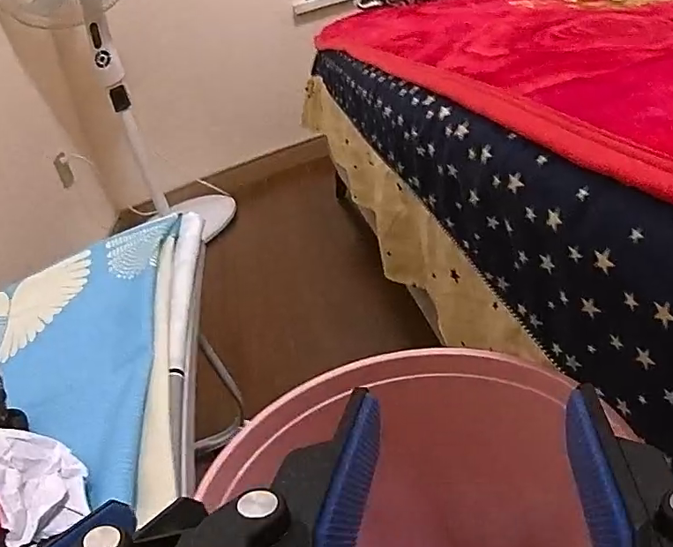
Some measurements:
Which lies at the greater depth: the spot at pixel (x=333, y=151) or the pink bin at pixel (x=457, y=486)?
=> That would be the spot at pixel (x=333, y=151).
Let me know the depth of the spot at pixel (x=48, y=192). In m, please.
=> 1.227 m or so.
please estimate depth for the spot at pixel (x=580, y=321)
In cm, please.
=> I'd estimate 24.7 cm.
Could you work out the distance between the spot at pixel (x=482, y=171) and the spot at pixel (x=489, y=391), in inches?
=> Best guess: 5.3 in.
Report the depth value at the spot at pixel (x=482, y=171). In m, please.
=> 0.313 m or so.
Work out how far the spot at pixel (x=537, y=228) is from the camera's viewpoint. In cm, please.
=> Around 26.0 cm.
